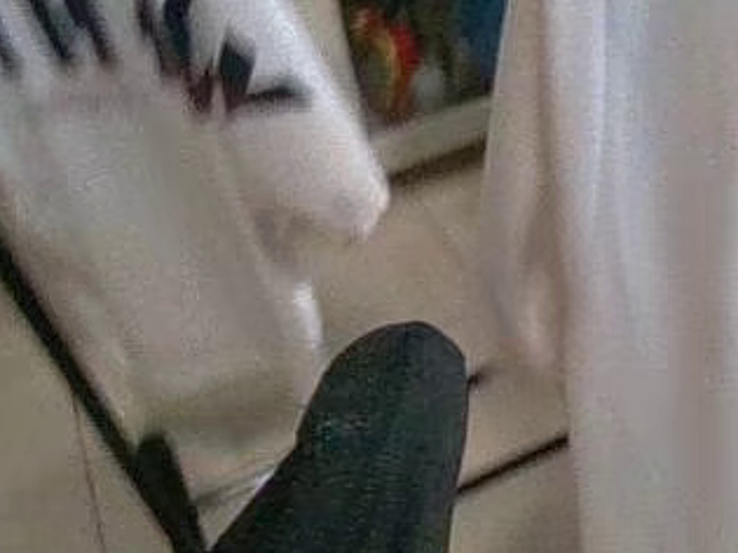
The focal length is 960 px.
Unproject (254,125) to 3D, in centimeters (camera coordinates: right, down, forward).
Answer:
(-7.0, -9.5, 62.8)

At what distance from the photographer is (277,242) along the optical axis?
2.369 ft

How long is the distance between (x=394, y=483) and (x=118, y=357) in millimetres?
834

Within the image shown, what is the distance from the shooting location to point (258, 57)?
23.34 inches

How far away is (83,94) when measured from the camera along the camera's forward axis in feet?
2.262

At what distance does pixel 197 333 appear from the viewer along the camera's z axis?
839 millimetres

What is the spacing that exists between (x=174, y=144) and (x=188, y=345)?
0.223 meters

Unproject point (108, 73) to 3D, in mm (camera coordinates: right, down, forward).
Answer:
(-168, -133, 669)

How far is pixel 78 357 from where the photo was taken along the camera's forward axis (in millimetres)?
859

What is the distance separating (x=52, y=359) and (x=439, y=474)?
2.660ft

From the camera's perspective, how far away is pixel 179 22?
0.605m

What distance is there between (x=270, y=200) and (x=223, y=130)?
0.062m

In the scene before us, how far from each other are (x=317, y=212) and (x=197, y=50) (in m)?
0.127

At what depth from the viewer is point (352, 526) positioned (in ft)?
0.219

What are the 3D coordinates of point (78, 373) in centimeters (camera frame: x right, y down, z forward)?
(-24.3, 8.4, 86.2)

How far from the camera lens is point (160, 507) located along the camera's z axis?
0.981 metres

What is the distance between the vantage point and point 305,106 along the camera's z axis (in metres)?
0.611
